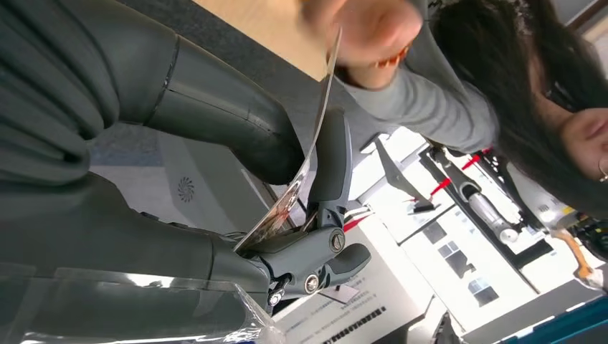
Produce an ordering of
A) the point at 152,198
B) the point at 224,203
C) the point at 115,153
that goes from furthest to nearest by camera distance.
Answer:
the point at 152,198, the point at 115,153, the point at 224,203

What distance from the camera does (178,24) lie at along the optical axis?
1113 mm

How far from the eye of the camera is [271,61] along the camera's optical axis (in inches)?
62.11

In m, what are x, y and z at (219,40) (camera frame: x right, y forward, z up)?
(-0.349, 1.285, 0.567)

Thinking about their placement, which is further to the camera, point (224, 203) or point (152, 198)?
point (152, 198)

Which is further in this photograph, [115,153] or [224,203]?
[115,153]

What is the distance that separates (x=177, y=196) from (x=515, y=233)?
5.281 ft

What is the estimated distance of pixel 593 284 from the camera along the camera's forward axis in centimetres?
140.5

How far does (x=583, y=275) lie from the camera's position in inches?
55.39

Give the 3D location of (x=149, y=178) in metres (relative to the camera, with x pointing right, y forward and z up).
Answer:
(-0.894, 1.788, -0.017)

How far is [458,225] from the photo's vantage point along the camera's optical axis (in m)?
4.800

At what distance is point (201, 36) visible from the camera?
47.83 inches

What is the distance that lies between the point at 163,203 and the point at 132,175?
46.4 cm

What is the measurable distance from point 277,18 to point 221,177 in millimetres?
747

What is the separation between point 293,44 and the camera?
0.460m

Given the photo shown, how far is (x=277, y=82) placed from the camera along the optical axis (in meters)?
1.755

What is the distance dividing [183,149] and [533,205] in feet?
5.259

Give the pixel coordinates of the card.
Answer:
(308, 158)
